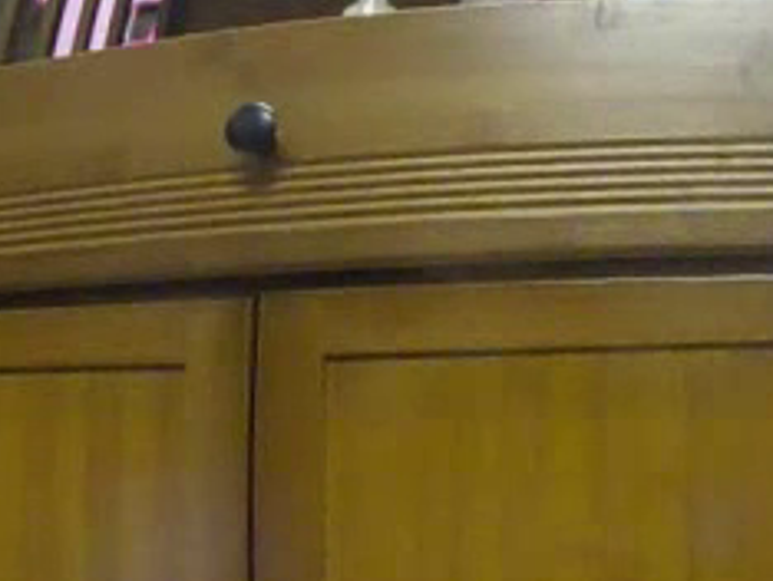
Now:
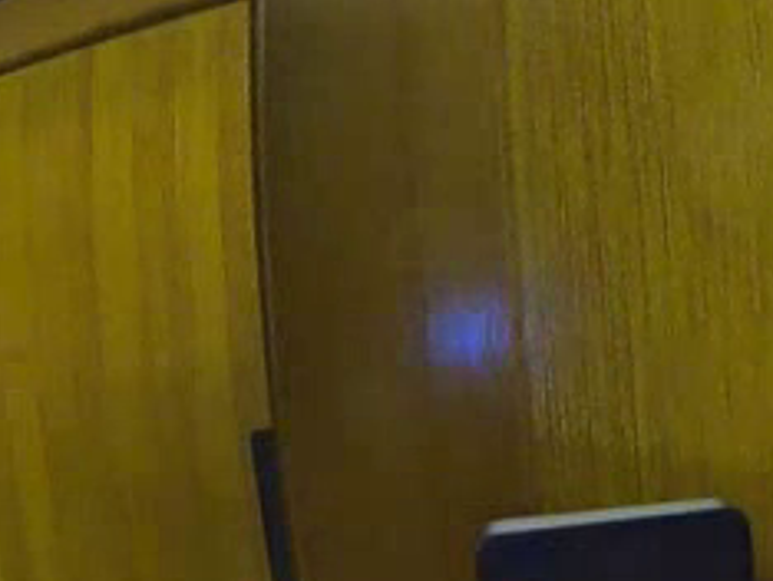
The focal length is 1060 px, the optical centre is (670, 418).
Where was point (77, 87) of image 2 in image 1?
out of view
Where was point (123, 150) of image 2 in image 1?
[16, 456]
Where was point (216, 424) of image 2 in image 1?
out of view
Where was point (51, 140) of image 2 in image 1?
out of view
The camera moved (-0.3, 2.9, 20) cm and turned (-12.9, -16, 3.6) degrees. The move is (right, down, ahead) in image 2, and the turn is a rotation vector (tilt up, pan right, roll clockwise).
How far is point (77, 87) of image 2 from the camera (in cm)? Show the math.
In image 1: out of view, so can't triangulate
Depth ≈ 30.8 cm
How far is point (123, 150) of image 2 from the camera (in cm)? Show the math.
In image 1: (16, 456)
Lens distortion: too large to triangulate
Depth ≈ 30.5 cm
